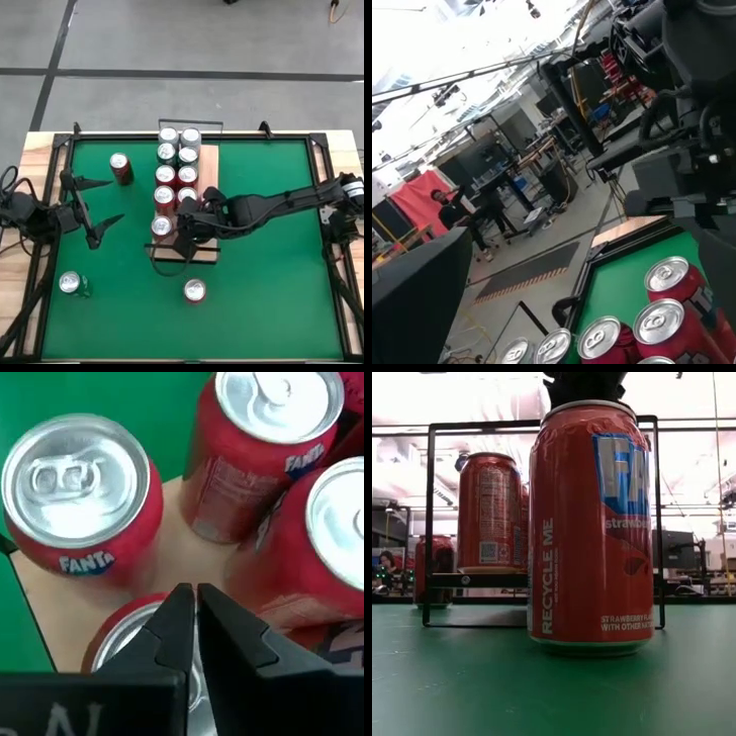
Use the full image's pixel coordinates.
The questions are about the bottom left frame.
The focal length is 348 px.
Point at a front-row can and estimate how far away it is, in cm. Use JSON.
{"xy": [77, 487], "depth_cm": 12.7}
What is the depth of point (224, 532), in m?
0.22
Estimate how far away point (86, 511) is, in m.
0.12
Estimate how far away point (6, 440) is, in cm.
31.5
